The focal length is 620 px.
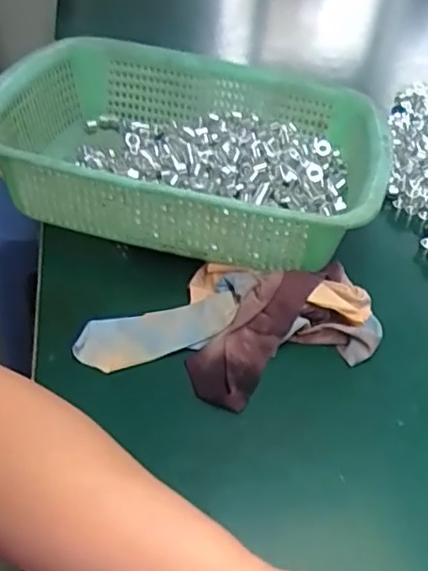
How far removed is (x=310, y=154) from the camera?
548mm

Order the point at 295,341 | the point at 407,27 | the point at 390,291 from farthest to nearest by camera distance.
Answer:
1. the point at 407,27
2. the point at 390,291
3. the point at 295,341

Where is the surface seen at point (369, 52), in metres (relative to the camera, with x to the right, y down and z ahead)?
(0.376, -0.560, 1.494)

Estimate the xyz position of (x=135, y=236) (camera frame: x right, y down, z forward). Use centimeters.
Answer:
(-5.7, -3.5, 46.2)

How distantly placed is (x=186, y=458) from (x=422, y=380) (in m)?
0.18

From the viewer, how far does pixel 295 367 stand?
414 millimetres

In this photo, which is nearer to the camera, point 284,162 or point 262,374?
point 262,374

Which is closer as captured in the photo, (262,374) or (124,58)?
(262,374)

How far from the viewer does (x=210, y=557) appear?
0.25 m

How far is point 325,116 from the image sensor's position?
0.56m

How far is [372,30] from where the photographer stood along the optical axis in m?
1.43

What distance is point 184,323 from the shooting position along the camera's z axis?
0.43m

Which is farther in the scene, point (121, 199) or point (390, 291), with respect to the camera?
point (390, 291)

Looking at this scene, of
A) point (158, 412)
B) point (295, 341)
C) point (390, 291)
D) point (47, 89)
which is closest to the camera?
point (158, 412)

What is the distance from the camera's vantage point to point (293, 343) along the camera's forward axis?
1.391 ft

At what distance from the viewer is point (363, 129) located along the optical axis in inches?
20.74

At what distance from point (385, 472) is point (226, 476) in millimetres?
94

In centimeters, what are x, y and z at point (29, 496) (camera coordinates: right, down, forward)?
(-8.1, 9.3, 27.4)

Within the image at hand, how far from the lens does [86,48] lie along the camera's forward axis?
58.0 cm

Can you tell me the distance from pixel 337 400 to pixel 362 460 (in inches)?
1.83

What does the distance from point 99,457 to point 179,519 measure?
0.173 feet

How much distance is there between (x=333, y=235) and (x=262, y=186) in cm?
9.6

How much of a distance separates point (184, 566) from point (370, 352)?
0.21 meters
